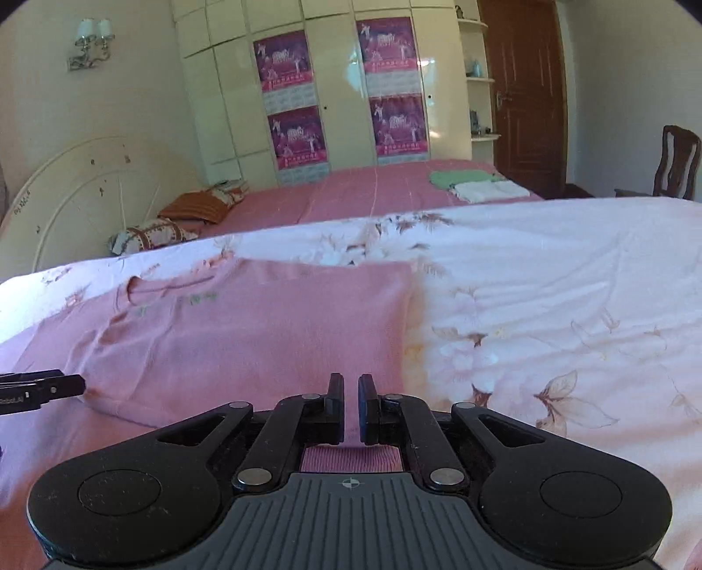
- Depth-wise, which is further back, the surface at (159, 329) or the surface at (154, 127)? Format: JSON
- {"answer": "surface at (154, 127)"}
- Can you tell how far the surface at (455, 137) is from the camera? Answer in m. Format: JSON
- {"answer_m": 2.14}
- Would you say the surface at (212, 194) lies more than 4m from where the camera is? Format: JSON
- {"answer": false}
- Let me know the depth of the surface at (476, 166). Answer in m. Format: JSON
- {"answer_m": 1.59}
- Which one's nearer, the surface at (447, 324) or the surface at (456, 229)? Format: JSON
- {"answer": "surface at (447, 324)"}
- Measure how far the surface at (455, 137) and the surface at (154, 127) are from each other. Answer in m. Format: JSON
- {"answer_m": 2.10}
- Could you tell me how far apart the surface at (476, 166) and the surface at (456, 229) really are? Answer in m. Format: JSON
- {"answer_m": 1.51}
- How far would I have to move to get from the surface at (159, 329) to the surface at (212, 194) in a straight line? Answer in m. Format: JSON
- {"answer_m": 1.66}
